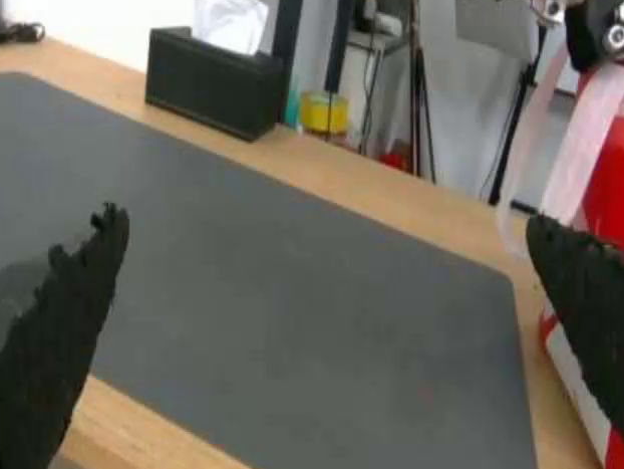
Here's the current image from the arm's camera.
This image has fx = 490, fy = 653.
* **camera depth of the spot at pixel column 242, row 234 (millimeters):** 533
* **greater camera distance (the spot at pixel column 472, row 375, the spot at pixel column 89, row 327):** spot at pixel column 472, row 375
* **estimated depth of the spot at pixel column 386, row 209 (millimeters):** 699
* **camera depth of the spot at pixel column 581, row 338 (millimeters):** 104
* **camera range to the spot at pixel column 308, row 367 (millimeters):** 393
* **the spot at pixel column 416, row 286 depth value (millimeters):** 540
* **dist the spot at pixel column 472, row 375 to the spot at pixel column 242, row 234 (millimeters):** 256
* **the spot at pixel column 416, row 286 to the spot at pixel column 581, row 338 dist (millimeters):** 440
